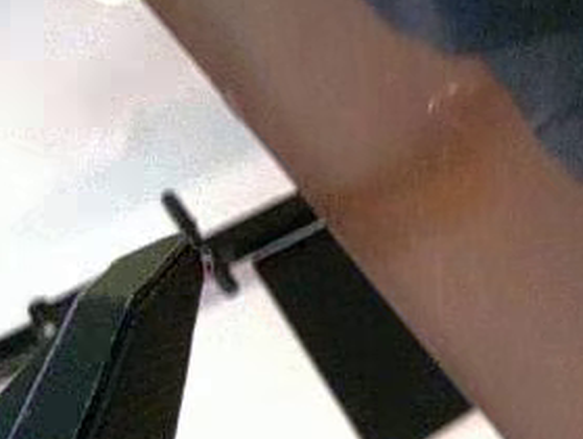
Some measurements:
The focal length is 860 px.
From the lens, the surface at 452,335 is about 12.7 inches away.
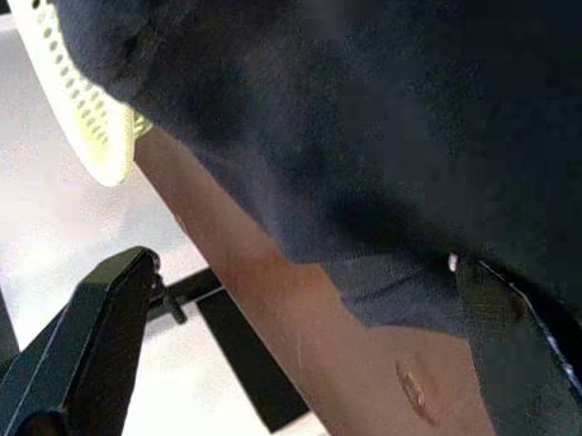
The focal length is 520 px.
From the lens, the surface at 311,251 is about 4.7 inches away.
